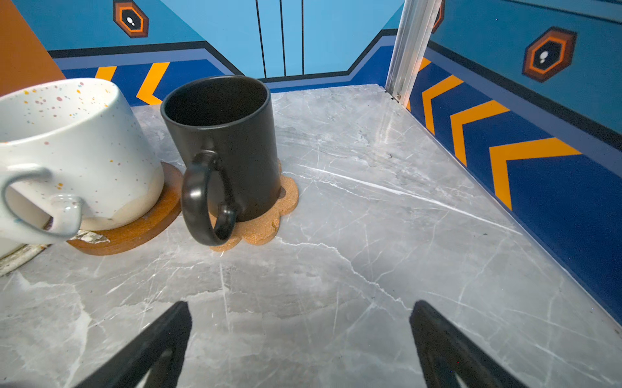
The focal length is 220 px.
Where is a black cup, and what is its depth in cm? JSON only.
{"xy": [217, 112], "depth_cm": 20.8}
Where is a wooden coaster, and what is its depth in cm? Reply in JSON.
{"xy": [124, 237], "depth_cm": 19.3}
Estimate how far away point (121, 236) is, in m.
0.20
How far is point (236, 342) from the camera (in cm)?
15.1
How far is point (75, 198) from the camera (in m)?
0.15
